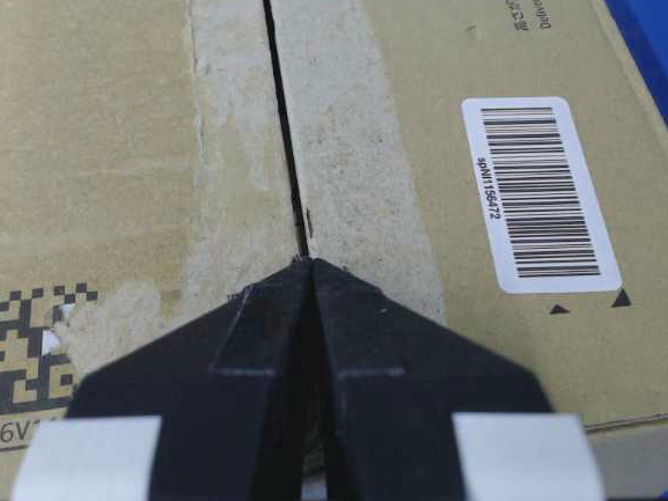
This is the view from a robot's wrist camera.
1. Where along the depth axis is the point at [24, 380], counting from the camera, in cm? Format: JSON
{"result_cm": 14.9}
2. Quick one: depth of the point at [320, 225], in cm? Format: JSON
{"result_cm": 16.5}
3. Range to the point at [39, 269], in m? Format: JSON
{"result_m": 0.161}
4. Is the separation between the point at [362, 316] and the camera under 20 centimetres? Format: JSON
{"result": true}
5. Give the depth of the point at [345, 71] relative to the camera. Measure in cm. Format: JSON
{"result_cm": 18.9}
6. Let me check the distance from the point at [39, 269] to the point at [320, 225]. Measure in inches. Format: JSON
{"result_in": 2.4}
